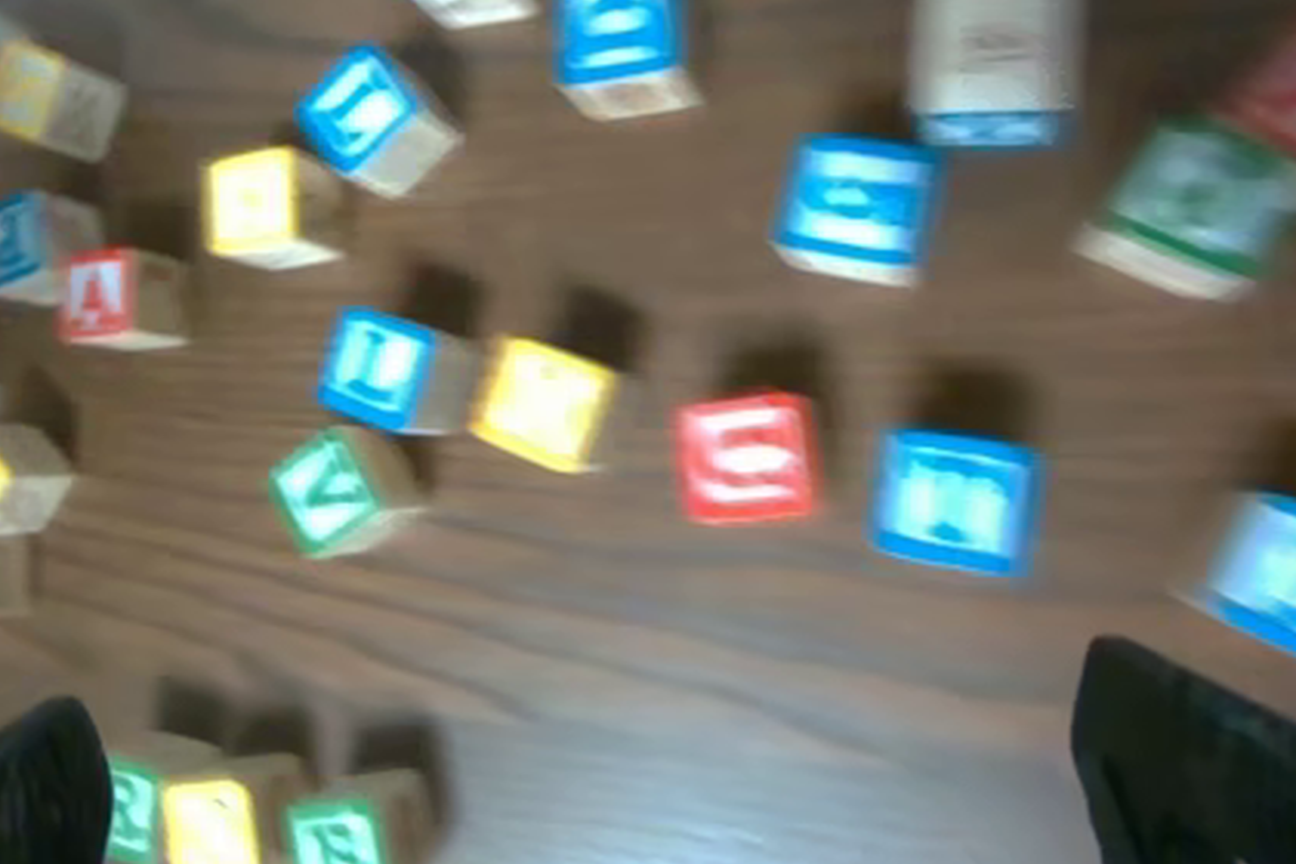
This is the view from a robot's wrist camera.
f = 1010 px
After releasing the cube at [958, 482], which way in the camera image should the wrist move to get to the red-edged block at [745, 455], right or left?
left
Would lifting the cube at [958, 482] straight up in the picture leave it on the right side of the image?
yes
